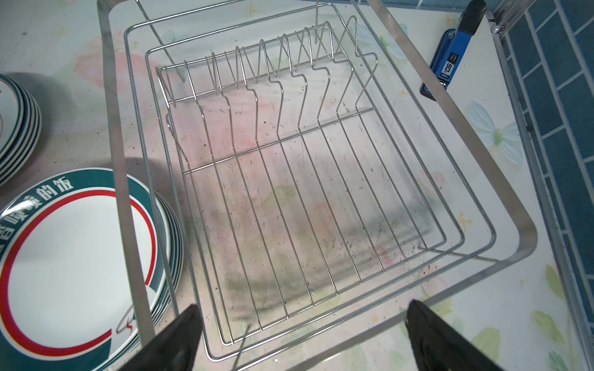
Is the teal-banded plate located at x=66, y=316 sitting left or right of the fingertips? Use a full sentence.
To grasp the teal-banded plate located at x=66, y=316, the jaws have to slide left.
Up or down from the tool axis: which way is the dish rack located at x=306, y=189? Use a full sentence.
In the end effector's frame, pointing straight at the dish rack located at x=306, y=189 requires the gripper to move down.
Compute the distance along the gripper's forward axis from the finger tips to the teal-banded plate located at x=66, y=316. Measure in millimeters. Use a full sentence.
Depth-wise, along the approach, the teal-banded plate located at x=66, y=316 lies in front of the fingers by 94 millimeters.
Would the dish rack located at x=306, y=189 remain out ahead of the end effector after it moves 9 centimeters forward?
Yes.
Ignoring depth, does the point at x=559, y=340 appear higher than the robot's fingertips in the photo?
No.
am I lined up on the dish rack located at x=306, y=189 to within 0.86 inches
No.
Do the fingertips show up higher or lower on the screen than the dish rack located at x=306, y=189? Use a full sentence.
In the image, the fingertips appear lower than the dish rack located at x=306, y=189.
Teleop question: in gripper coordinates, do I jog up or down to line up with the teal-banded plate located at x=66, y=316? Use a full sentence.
For pointing at the teal-banded plate located at x=66, y=316, the required vertical shift in the gripper's frame is down.
